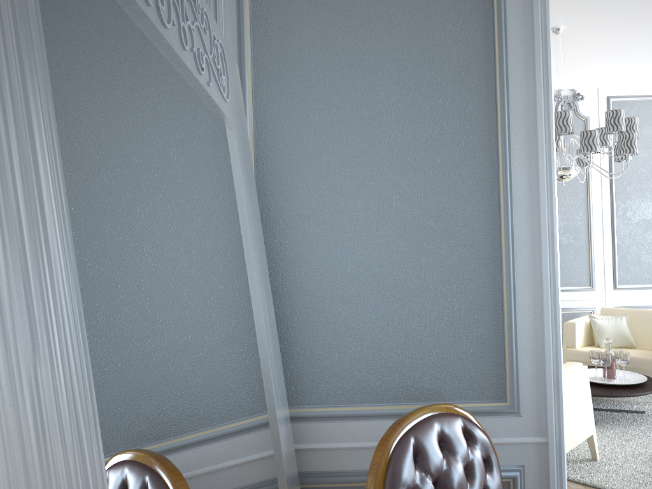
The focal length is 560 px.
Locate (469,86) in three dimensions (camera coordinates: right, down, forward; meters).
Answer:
(0.44, -0.45, 1.72)

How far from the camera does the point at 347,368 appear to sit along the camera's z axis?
171 centimetres

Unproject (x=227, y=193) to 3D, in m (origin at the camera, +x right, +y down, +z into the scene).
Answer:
(-0.21, -0.09, 1.22)

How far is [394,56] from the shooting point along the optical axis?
5.65 feet

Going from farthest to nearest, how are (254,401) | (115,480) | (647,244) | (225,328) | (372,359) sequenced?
(647,244) > (372,359) > (254,401) > (225,328) > (115,480)

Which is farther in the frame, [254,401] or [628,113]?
[628,113]

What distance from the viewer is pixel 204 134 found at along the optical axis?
3.46 feet

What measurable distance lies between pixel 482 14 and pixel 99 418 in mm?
1658

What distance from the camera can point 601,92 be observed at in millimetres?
5375

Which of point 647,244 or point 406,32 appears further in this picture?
point 647,244

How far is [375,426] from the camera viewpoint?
171 cm

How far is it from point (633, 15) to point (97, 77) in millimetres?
4205

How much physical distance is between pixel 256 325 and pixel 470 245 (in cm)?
72

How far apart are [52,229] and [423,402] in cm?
151

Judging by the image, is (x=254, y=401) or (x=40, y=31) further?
(x=254, y=401)

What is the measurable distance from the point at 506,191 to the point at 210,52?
3.22ft

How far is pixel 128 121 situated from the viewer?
2.03ft

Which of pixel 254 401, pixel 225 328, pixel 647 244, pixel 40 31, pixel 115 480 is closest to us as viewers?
pixel 40 31

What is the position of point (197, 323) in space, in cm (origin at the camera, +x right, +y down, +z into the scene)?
(-18, 12, 79)

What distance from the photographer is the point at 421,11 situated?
1725 millimetres

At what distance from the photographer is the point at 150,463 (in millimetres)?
534

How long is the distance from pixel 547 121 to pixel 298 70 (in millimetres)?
777

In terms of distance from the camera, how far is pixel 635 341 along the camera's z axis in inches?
188
